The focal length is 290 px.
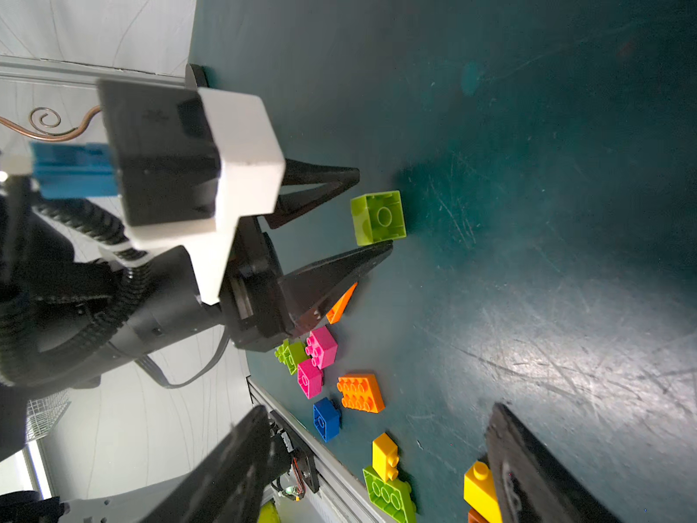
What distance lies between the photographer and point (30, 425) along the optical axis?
2.054ft

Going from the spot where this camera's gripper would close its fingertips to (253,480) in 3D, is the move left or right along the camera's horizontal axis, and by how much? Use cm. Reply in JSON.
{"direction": "left", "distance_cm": 3.8}

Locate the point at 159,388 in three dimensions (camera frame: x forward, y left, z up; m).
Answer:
(0.752, 0.446, -0.283)

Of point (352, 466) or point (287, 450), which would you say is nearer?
point (352, 466)

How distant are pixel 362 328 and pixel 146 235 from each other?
212 mm

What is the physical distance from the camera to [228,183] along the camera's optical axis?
0.11 m

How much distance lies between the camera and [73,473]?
2.303 ft

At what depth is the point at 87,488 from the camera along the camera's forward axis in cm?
71.7

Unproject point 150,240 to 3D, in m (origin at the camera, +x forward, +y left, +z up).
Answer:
(0.111, 0.070, 0.007)

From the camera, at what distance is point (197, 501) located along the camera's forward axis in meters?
0.07

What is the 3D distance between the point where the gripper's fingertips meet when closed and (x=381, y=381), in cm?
19.4

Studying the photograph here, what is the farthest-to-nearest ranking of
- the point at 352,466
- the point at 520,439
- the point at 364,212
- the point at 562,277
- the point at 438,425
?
the point at 352,466 → the point at 438,425 → the point at 364,212 → the point at 562,277 → the point at 520,439

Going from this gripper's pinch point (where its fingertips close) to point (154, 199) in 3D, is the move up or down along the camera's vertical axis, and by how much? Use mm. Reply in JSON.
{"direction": "up", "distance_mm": 67}

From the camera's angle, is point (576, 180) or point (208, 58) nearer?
point (576, 180)

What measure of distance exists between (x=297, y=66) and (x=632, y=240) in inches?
12.22

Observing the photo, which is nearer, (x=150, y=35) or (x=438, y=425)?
(x=438, y=425)

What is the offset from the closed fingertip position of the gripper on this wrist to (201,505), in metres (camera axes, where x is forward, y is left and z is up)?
(-0.024, 0.043, -0.004)

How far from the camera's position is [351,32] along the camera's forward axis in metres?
0.23

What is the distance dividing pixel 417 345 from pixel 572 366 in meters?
0.11

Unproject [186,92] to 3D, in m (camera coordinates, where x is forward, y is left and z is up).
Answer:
(0.102, 0.053, 0.053)

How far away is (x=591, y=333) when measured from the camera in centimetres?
12.6

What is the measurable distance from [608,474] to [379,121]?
233mm

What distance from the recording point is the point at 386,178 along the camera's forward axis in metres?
0.22

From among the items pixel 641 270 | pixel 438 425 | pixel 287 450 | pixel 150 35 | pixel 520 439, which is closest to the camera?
pixel 520 439

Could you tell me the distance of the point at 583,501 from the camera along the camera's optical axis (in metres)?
0.06

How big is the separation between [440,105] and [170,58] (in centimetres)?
77.6

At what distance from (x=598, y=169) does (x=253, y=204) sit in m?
0.14
